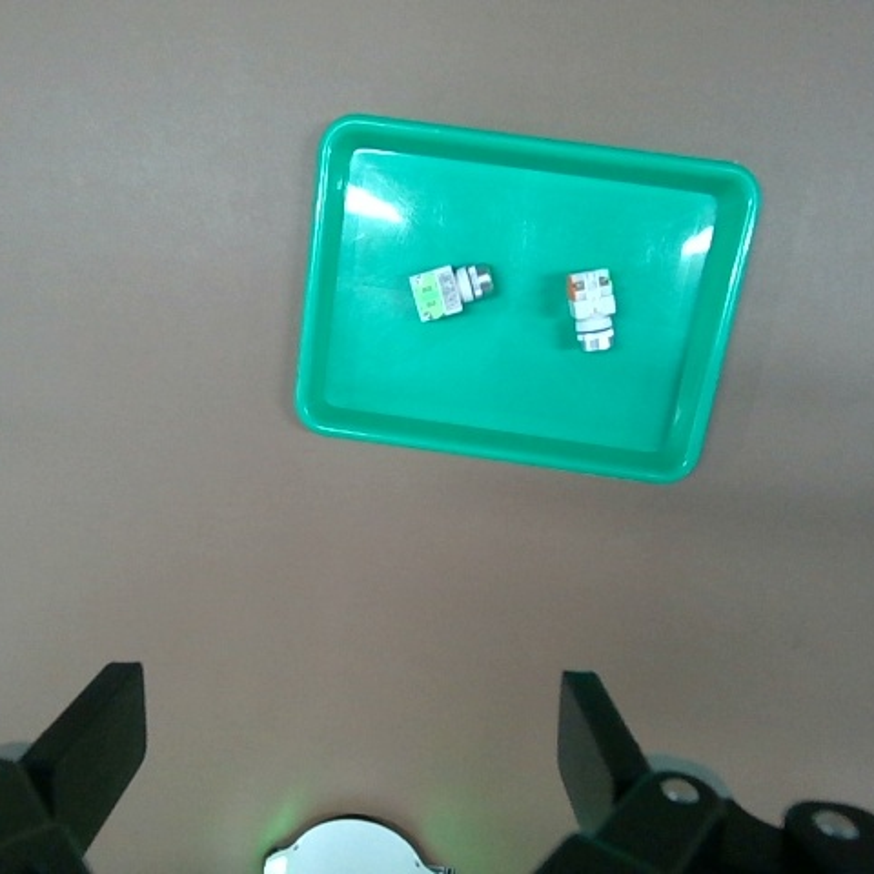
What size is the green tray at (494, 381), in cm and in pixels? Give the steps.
Physical size ≈ 33.8 cm
Edges: (308, 273), (730, 327)
Size in the image = √((730 - 308)² + (327 - 273)²) = 425 px
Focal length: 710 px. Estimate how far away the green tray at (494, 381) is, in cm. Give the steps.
Distance from the camera = focal length · physical size / size in the image = 710 · 33.8 / 425 = 56.5 cm
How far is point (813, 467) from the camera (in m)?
0.600
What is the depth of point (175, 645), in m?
0.681
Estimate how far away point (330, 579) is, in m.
0.653
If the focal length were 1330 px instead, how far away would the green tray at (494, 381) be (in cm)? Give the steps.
Distance from the camera = focal length · physical size / size in the image = 1330 · 33.8 / 425 = 105.8 cm
